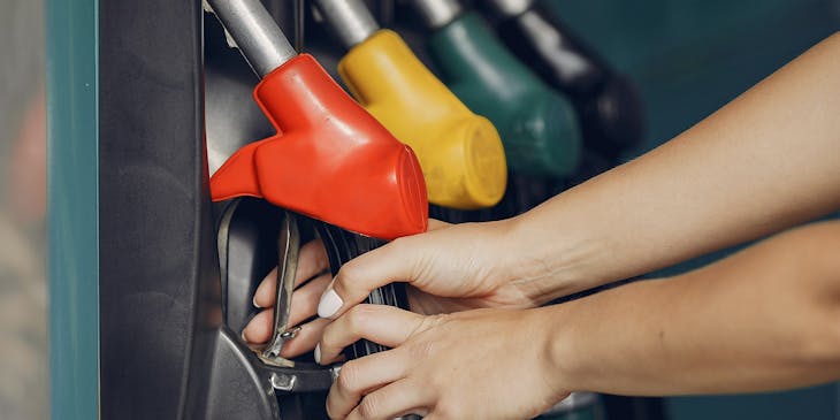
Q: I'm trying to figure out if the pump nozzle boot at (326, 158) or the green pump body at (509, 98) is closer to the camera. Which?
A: The pump nozzle boot is the nearer one.
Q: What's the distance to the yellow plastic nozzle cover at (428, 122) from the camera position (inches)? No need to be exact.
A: I'd say 36 inches.
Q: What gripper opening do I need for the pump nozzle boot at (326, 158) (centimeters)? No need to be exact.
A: 7 centimeters
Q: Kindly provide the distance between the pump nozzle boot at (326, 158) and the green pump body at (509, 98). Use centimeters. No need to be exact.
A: I'd say 21 centimeters.
